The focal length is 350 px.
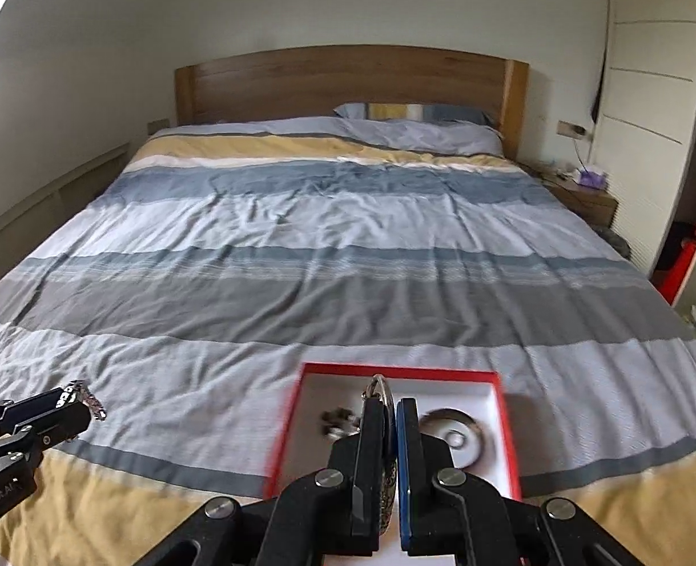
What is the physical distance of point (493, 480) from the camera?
10.53 inches

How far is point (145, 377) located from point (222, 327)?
0.429 feet

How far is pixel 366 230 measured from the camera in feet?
2.344

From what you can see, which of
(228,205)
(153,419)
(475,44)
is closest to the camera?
(153,419)

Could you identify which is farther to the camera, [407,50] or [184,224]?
[407,50]

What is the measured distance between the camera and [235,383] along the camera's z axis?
38.3 cm

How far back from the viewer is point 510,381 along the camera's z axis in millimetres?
363

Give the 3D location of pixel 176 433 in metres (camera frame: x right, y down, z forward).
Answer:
(-0.189, 0.154, 0.321)

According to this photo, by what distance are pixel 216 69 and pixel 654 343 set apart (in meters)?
2.082

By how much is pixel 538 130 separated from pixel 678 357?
166.6cm

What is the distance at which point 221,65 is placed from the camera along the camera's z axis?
154.0 cm

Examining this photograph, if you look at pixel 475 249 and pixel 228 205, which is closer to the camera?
pixel 475 249

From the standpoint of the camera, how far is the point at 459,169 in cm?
117.0

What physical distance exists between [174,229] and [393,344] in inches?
24.19

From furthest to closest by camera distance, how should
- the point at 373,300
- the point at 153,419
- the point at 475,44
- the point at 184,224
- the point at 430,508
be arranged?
1. the point at 475,44
2. the point at 184,224
3. the point at 373,300
4. the point at 153,419
5. the point at 430,508

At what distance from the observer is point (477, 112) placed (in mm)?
1511

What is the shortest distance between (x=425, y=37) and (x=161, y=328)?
1.730 metres

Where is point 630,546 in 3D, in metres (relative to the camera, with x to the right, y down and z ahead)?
(0.252, 0.236, 0.171)

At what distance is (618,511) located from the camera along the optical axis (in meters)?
0.204

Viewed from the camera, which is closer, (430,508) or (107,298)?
(430,508)

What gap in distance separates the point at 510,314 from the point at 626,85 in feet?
5.632

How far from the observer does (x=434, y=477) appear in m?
0.073

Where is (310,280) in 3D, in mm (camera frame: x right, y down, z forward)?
(-60, -4, 560)
